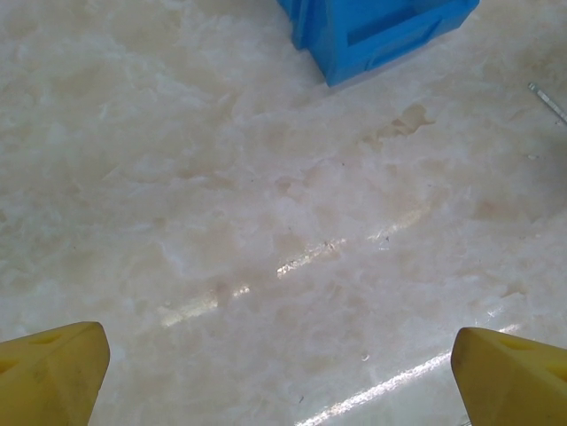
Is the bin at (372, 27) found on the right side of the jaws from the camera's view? yes
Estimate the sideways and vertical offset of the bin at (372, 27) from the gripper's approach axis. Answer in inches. right by 4 inches, up by 4 inches
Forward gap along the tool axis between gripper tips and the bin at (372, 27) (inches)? 14 inches
